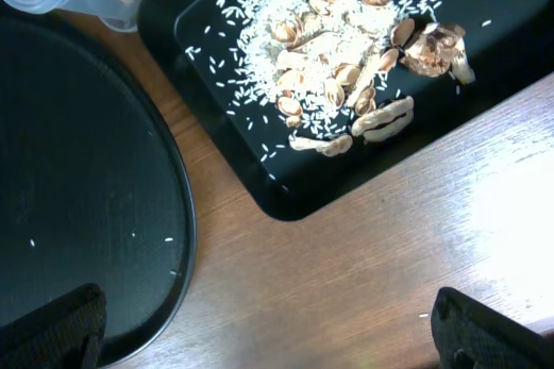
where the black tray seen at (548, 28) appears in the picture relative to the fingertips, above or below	Above.
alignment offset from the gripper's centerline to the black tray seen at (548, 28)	Right by 19.1 cm, up by 6.7 cm.
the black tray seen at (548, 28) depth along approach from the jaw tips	18.4 cm.
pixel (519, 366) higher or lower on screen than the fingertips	Lower.
